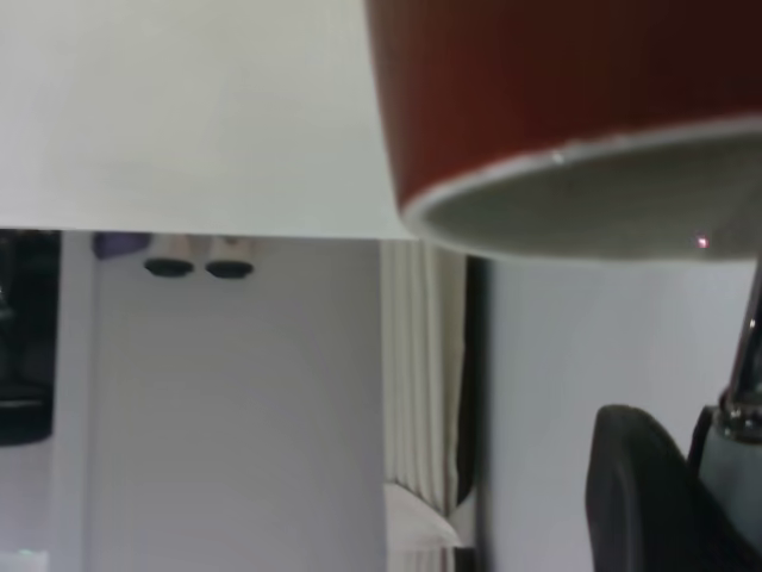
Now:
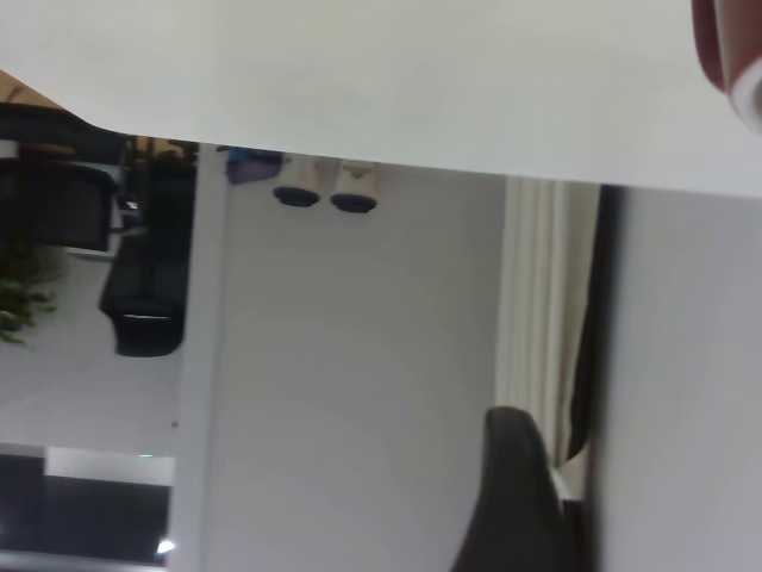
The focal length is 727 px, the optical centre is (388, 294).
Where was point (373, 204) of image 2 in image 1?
[249, 268]
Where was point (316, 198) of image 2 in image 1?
[189, 267]
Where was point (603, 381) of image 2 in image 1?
[485, 428]
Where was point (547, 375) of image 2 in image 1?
[432, 427]
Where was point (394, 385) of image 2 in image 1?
[283, 452]
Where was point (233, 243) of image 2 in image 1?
[104, 319]
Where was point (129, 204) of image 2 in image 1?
out of view
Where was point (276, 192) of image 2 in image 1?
[147, 264]
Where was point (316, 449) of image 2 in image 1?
[204, 529]
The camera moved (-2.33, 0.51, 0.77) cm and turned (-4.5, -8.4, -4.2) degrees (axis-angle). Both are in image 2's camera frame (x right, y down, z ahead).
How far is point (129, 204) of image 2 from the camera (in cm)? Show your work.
Match in image 1: out of view, so can't triangulate
Depth by eye ~ 286.7 cm
